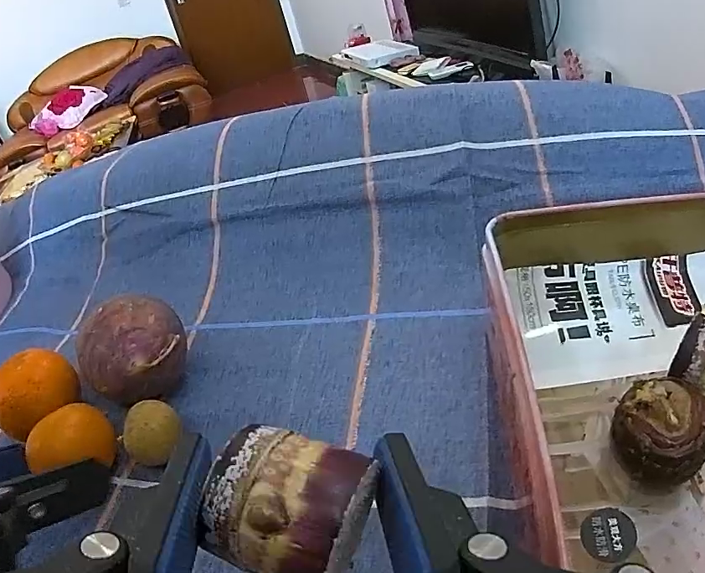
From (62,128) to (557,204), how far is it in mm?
3374

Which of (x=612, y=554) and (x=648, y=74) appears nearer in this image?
(x=612, y=554)

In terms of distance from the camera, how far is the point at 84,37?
3.352 meters

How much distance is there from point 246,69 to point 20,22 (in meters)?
1.971

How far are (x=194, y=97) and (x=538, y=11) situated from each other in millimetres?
2338

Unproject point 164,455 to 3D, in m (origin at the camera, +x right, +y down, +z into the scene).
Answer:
(-0.070, 0.063, 0.177)

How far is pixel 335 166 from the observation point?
27.2cm

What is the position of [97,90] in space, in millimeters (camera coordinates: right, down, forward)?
(-1682, -1359, 3001)

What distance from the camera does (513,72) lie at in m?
1.388

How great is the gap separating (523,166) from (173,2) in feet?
13.915

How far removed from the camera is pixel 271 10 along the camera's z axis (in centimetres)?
386.6

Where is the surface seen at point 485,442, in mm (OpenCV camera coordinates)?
(47, 53, 169)

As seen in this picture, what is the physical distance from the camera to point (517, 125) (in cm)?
25.2

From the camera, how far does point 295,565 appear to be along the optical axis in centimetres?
8.7

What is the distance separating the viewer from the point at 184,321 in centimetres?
25.8

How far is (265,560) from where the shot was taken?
0.088 metres

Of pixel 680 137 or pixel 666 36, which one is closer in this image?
pixel 680 137

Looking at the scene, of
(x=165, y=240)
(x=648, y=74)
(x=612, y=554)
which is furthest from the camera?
(x=648, y=74)

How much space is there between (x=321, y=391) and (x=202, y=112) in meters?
3.200

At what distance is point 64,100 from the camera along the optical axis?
9.629 ft

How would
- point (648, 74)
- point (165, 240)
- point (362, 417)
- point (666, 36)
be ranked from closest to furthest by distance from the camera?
point (362, 417), point (165, 240), point (666, 36), point (648, 74)

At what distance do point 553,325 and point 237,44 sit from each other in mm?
4347
